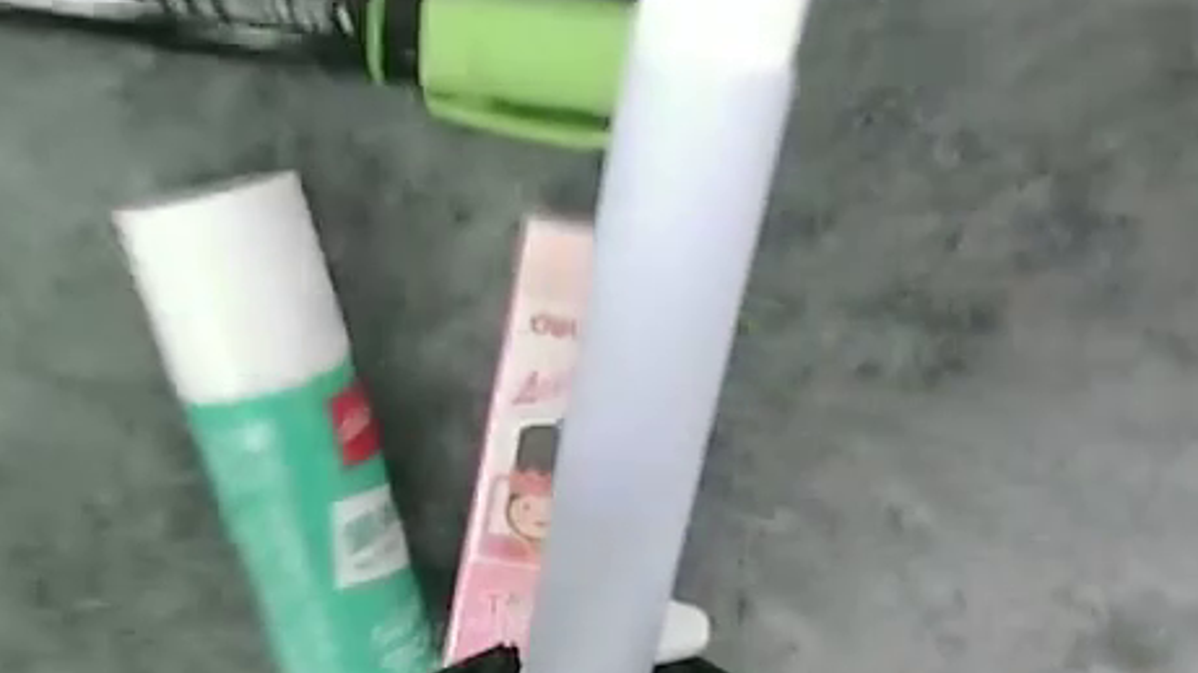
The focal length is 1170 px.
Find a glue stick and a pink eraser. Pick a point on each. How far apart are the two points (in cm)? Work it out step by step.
Glue stick: at (300, 502), depth ≈ 13.6 cm
Pink eraser: at (541, 398), depth ≈ 13.7 cm
Offset across the image ≈ 3.0 cm
Depth offset = 13.7 - 13.6 = 0.1 cm
Straight-line distance = √(offset across the image² + depth offset²) = √(3.0² + 0.1²) = 3.0 cm
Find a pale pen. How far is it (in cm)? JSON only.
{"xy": [661, 323], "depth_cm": 10.1}
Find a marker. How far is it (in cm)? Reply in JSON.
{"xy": [500, 53], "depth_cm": 12.9}
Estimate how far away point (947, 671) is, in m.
0.176
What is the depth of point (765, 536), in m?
0.166
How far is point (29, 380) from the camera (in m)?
0.147
